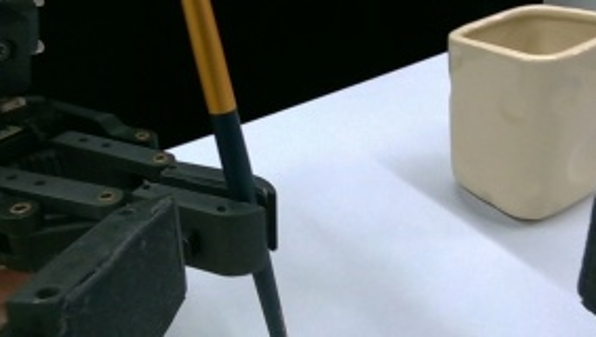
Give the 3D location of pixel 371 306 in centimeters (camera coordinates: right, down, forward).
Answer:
(4.0, 7.4, 24.1)

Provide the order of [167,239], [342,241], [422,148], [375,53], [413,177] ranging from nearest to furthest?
[167,239] → [342,241] → [413,177] → [422,148] → [375,53]

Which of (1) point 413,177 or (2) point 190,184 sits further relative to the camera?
(1) point 413,177

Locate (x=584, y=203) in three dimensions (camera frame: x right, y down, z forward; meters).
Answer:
(0.183, 0.022, 0.275)

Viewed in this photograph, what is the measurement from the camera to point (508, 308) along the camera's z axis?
0.220m

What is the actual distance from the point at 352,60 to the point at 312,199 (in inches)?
31.60

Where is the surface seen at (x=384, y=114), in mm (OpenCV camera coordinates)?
(84, -52, 439)

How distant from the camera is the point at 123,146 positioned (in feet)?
0.581

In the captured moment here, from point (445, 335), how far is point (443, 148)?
0.185m

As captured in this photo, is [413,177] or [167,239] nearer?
[167,239]

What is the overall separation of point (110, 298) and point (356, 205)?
26.4cm

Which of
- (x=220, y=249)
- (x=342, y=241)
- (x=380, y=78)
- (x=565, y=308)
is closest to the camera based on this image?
(x=220, y=249)

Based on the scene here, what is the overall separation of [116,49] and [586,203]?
76.0 centimetres

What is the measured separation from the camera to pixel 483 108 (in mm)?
256

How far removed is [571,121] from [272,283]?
18.2 cm

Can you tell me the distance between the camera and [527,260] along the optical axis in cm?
24.5

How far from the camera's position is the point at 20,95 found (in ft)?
0.645

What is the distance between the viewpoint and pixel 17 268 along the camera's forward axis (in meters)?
0.139

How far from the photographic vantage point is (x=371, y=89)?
500 millimetres

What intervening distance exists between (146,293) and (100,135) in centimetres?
13.0

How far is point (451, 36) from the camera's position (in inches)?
10.40

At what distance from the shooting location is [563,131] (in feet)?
0.756

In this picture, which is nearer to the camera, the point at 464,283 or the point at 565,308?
the point at 565,308
